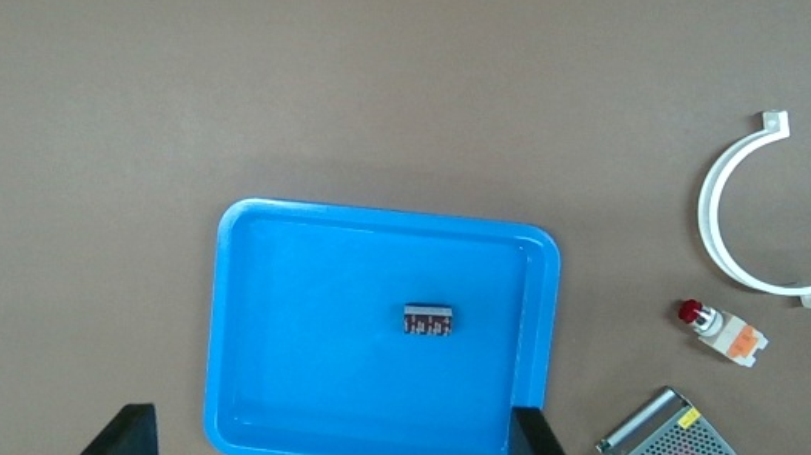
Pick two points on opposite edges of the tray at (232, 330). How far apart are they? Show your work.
Real span ≈ 33.6 cm
Opposite edges: (210, 325), (549, 361)
Apparent span = sqrt((549 - 210)^2 + (361 - 325)^2) = 341 px
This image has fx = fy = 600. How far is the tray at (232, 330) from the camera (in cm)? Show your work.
Depth = focal length * real span / apparent span = 600 * 33.6 / 341 = 59.1 cm
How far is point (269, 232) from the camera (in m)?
0.609
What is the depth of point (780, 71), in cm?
58.3
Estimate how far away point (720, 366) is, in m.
0.604
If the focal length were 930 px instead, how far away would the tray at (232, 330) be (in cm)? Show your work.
Depth = focal length * real span / apparent span = 930 * 33.6 / 341 = 91.6 cm
